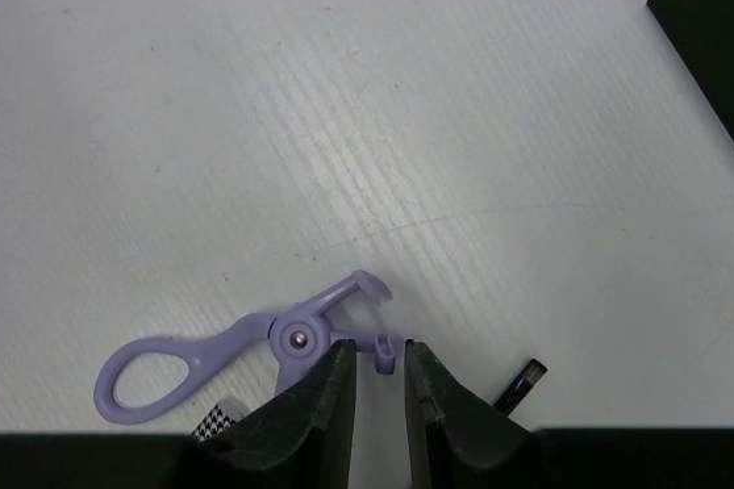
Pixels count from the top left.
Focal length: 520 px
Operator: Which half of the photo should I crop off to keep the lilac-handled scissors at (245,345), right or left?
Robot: right
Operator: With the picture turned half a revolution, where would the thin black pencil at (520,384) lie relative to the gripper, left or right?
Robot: left
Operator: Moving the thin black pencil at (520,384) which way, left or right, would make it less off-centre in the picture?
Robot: left
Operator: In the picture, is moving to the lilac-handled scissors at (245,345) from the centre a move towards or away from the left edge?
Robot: towards
